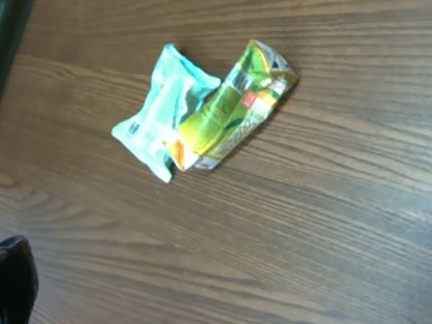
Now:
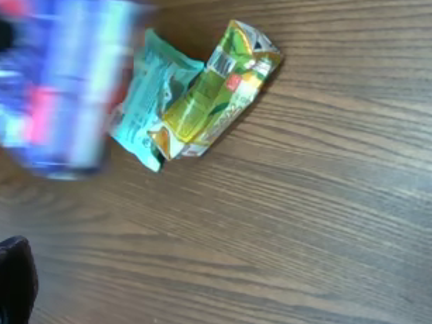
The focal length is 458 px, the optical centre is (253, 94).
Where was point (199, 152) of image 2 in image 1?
[210, 166]
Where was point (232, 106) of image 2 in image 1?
[247, 122]
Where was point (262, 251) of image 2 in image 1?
[268, 266]
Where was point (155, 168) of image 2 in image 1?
[166, 179]
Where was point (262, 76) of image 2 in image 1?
[277, 95]
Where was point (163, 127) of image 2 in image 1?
[179, 139]
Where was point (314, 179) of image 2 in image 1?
[323, 197]
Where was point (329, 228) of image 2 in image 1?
[336, 246]
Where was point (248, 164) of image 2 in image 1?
[258, 179]
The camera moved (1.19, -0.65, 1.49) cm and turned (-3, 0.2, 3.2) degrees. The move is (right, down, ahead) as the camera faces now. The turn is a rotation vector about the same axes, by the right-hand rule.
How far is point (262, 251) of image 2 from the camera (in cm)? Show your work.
Same point in image 1: (268, 266)
Lens distortion: small
With the camera's turn undone = (268, 266) rotated by (3, -0.2, -3.2) degrees = (275, 238)
Disparity in x = 275 - 262 = 13 px
Pixels from centre = 275 - 253 = 22 px
Depth = (focal length * move right - pixels from centre * move ahead) / disparity = (458 * 1.19 - 22 * 1.49) / 13 = (545.02 - 32.78) / 13 = 512.24 / 13 = 39.4 cm
